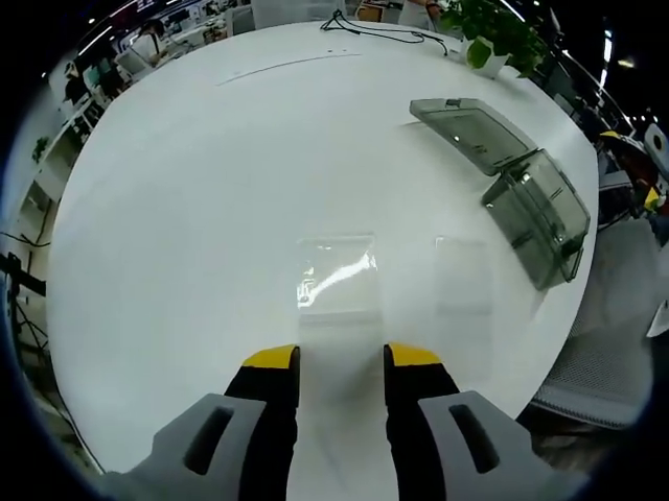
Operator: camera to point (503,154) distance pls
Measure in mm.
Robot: 177 millimeters
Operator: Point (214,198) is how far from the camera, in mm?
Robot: 162 millimeters
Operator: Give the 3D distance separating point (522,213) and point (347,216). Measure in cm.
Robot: 14.9 centimeters
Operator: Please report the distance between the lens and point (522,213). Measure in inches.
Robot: 5.4 inches
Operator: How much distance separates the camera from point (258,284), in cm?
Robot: 13.8 centimeters
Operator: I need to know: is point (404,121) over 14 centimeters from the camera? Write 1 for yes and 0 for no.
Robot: 1
